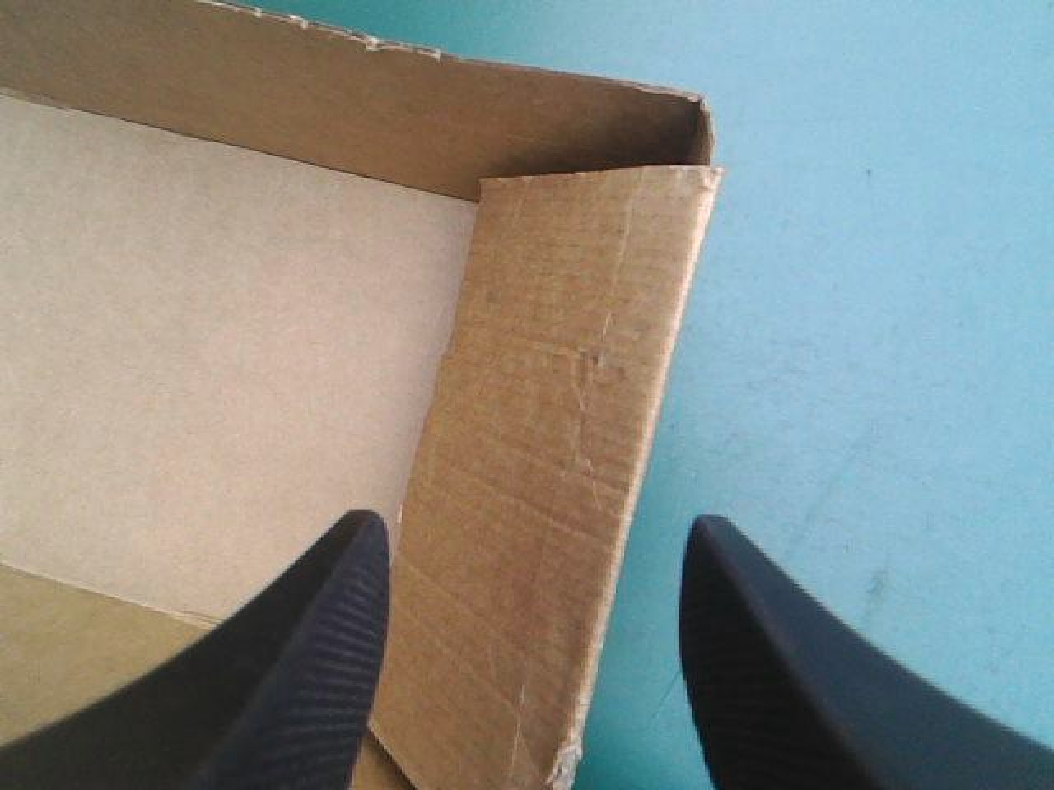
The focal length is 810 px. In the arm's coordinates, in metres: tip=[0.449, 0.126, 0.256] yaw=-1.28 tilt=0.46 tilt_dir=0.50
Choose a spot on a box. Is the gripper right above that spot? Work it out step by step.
Box: at (326, 270)
Going straight down, the gripper lands at: (573, 490)
Error right in the image ≈ -0.094 m
Error up in the image ≈ 0.078 m
Image right, in the arm's axes = (cos(yaw), sin(yaw)) = (cos(-1.28), sin(-1.28)) = (0.287, -0.958)
Image up, in the arm's axes = (-sin(yaw), cos(yaw)) = (0.958, 0.287)
Move = error right * image right + error up * image up = -0.094 * (0.287, -0.958) + 0.078 * (0.958, 0.287) = (0.048, 0.112) m
Goal = tip + move = (0.449, 0.126) + (0.048, 0.112) = (0.497, 0.238) m
Distance to move = sqrt(0.048^2 + 0.112^2) = 0.122 m
Lined up (within 0.02 m)? 0.122 >= 0.02, so no
